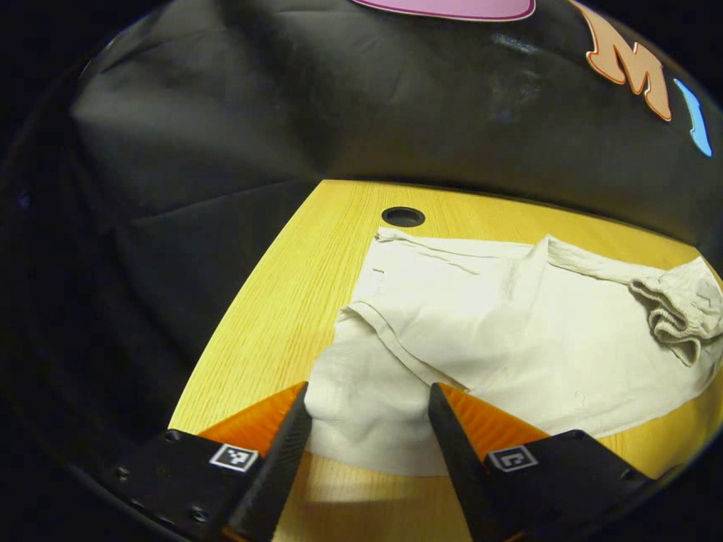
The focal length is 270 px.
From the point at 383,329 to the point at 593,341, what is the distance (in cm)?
19.7

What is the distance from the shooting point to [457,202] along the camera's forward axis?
39.2 centimetres

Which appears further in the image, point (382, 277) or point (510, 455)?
point (382, 277)

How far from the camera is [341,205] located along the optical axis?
37.9cm

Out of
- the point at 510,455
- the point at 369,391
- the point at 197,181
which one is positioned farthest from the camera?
the point at 197,181

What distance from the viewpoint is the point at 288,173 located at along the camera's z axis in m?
0.41

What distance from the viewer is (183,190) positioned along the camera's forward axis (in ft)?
1.21

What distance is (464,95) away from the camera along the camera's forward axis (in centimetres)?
28.9

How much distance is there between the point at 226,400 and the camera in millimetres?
156

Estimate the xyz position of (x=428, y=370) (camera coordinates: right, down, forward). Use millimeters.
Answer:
(43, 73, 158)

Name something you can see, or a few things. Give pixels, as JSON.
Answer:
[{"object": "waist", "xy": [681, 306]}]

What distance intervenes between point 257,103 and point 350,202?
238 mm

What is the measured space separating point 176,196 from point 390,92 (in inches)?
15.44

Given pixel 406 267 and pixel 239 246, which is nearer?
pixel 406 267

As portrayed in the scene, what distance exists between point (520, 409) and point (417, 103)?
423 millimetres

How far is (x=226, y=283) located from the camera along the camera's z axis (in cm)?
47.8

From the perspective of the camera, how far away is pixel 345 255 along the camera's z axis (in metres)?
0.28

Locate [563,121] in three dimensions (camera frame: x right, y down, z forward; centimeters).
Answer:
(31.7, -27.8, 27.1)
